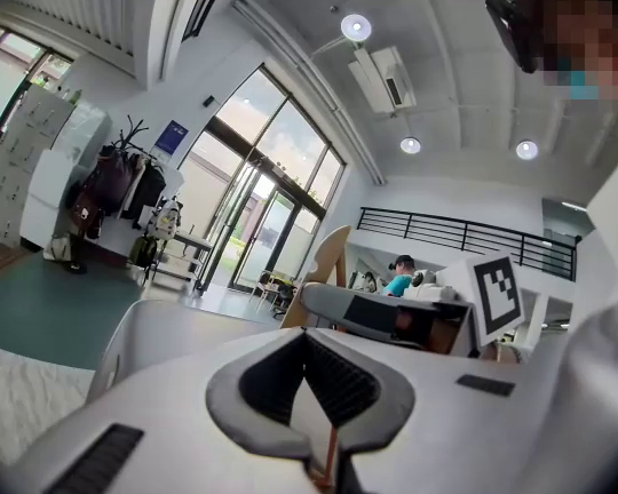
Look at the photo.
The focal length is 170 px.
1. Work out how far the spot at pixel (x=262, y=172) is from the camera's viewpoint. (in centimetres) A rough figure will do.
317
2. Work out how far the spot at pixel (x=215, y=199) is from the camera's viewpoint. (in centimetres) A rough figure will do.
272
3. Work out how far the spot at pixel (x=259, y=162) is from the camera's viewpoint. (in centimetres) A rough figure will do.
279
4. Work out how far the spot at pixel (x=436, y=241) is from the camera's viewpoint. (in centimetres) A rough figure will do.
390
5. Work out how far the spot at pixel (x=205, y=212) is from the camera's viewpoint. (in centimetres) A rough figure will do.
264
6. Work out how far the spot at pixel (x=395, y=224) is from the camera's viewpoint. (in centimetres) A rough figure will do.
475
